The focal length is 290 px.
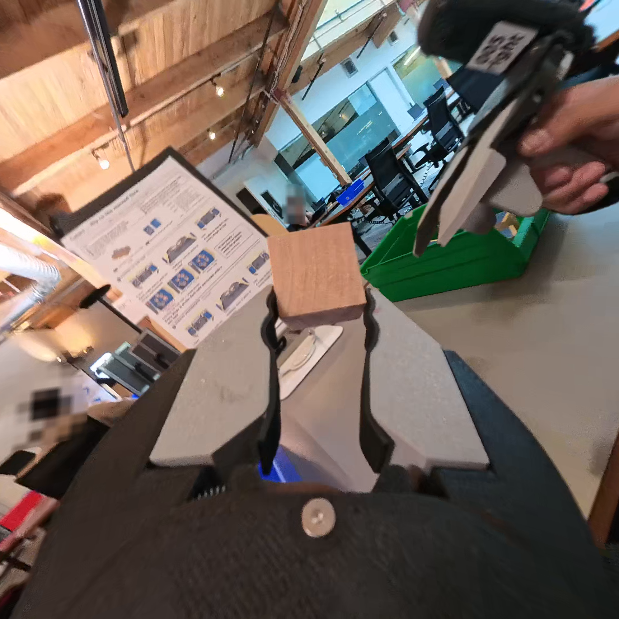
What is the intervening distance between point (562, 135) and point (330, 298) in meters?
0.201

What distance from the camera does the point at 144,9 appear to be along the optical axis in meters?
2.736

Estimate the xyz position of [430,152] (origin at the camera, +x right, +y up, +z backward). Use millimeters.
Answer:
(1542, 1992, -3663)

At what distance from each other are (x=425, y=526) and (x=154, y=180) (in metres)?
0.772

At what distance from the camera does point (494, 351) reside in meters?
0.335

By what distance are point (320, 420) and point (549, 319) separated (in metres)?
0.351

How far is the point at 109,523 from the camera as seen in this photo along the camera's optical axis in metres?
0.053

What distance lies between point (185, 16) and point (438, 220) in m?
4.819

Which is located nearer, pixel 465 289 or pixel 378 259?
pixel 465 289

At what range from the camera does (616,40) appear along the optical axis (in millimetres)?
1146

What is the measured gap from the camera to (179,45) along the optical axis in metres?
3.729

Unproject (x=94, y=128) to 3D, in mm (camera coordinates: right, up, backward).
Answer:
(-2538, 2138, -3603)

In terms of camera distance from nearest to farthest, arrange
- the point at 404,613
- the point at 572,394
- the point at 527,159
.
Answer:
the point at 404,613, the point at 527,159, the point at 572,394

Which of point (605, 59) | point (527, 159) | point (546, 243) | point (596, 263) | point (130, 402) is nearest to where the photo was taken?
point (527, 159)

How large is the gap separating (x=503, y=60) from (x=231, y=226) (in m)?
0.529

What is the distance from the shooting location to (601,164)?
0.199 meters

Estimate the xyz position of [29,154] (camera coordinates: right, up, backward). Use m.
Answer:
(-3.057, 1.687, -3.353)

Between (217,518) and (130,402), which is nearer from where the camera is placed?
(217,518)

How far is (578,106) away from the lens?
0.596 feet

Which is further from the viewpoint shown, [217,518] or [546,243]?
[546,243]

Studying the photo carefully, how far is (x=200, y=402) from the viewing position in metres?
0.076

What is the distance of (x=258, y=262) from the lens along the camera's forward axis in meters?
0.638

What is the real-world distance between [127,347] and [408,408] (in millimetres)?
2172
